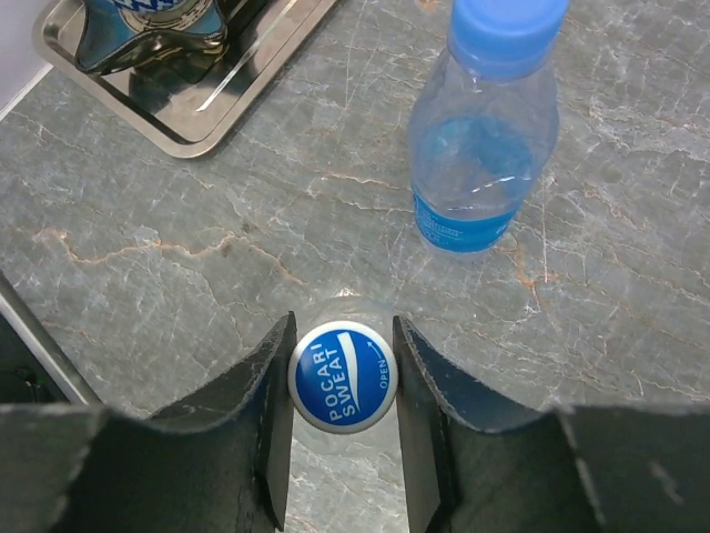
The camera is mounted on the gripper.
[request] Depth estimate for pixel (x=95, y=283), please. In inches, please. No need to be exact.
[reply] Approximately 15 inches.
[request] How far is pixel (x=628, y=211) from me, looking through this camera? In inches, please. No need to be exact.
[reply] Approximately 12 inches.
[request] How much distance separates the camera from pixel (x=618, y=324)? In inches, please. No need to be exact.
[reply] Approximately 12 inches.
